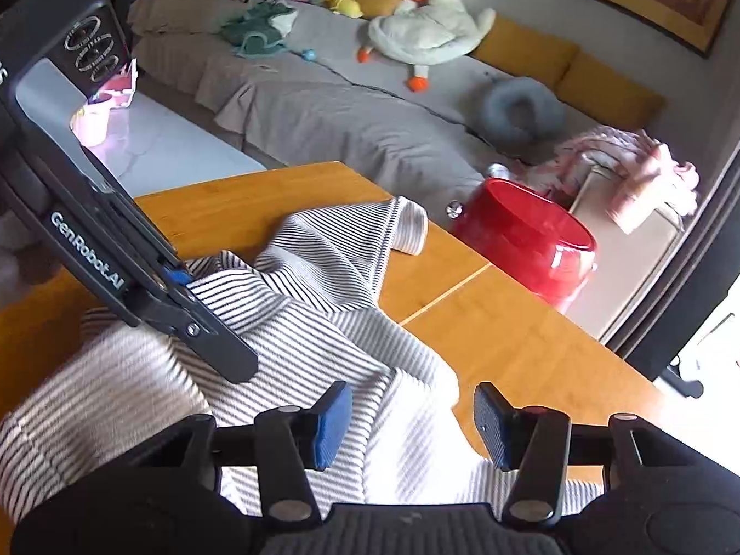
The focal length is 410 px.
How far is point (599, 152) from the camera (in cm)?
81.4
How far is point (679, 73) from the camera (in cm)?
117.6
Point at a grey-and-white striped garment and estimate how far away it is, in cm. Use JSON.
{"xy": [313, 320], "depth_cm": 22.0}
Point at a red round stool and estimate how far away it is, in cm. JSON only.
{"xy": [523, 233], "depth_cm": 59.5}
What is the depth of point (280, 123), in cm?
117.6
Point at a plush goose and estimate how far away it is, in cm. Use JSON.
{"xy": [428, 35], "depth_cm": 141.7}
